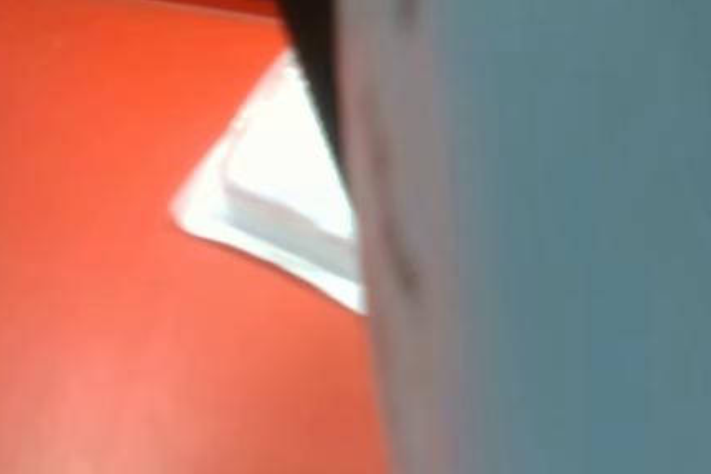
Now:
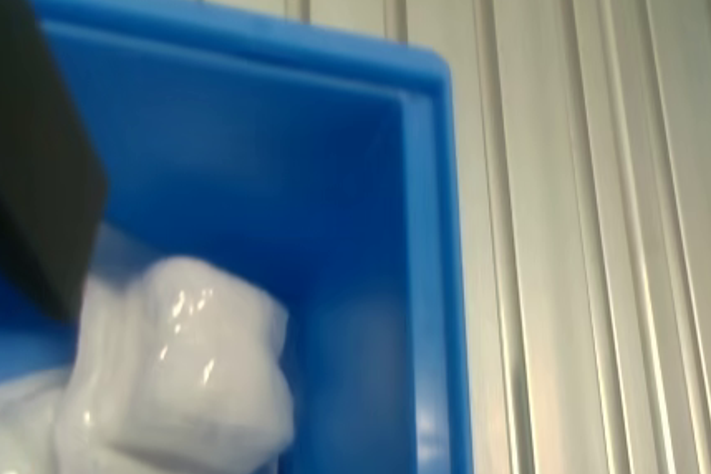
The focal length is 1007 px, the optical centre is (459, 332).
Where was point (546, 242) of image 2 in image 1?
out of view
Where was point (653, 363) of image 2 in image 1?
out of view
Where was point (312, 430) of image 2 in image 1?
out of view
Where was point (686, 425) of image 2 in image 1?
out of view
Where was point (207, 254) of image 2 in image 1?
out of view
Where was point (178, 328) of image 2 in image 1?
out of view
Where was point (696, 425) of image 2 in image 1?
out of view
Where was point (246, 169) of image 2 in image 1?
out of view
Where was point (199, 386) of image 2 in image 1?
out of view
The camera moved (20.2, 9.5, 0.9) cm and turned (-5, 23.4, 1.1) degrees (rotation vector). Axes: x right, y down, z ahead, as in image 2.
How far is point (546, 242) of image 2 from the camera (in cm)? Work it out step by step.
Match in image 1: out of view, so can't triangulate
Depth ≈ 39.7 cm
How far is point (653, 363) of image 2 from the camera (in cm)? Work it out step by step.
Match in image 1: out of view, so can't triangulate
Depth ≈ 39.6 cm
